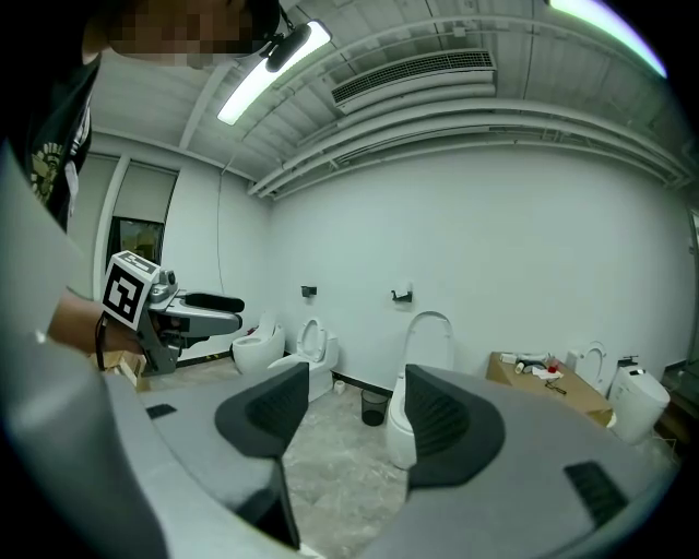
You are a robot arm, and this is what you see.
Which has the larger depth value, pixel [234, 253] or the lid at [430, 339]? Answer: pixel [234, 253]
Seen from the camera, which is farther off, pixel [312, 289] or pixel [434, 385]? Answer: pixel [312, 289]
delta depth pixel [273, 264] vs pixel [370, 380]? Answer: about 2.8 feet
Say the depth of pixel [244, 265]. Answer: about 7.5 feet
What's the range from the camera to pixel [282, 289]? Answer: about 7.8 feet
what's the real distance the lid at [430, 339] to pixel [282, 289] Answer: about 6.8 feet
